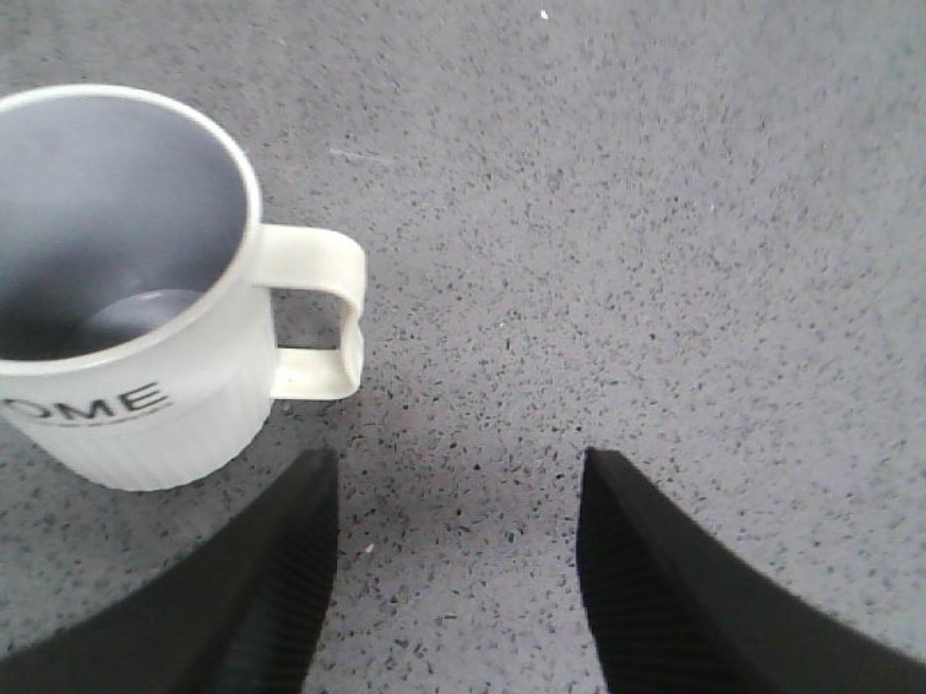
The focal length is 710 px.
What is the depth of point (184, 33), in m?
0.338
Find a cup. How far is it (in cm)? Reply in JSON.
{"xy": [142, 365], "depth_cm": 16.1}
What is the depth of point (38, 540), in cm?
22.2
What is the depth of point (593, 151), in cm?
33.6
